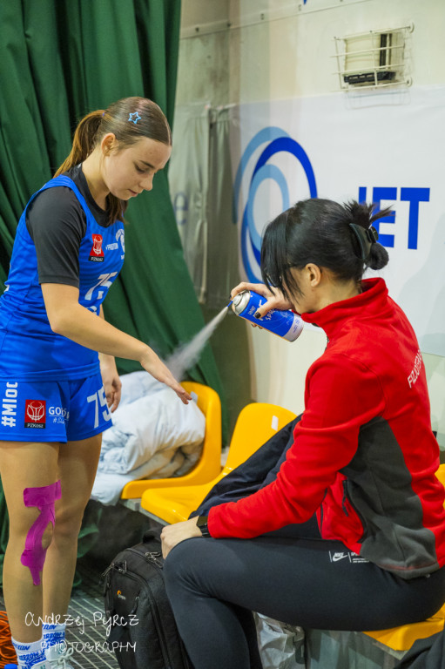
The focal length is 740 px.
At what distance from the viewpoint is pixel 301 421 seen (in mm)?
1441

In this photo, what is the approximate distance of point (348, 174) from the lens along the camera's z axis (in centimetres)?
264

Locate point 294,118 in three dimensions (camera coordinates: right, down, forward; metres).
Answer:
(0.28, -0.84, 2.86)

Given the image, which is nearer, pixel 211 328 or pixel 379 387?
pixel 379 387

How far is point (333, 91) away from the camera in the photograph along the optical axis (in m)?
2.68

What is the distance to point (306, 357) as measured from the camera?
2.92 meters

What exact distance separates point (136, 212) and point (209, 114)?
2.24 feet

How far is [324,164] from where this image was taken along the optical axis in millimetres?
2734

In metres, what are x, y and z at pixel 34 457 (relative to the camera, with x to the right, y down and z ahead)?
(-0.47, 0.31, 1.83)

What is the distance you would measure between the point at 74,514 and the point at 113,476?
0.70 m

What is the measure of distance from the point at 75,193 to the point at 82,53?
4.01ft

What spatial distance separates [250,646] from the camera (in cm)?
162

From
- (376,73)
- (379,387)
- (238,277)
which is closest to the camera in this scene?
(379,387)

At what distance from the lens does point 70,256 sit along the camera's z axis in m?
1.74

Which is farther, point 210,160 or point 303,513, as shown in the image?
point 210,160

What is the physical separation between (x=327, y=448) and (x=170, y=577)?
0.46m

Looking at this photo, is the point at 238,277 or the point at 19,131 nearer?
the point at 19,131

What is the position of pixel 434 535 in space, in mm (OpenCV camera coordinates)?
(412, 391, 1436)

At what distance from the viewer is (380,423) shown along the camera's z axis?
141 centimetres

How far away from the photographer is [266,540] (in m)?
1.53

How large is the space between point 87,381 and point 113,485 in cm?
85

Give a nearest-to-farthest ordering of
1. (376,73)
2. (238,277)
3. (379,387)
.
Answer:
(379,387) → (376,73) → (238,277)

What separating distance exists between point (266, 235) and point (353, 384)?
38 centimetres
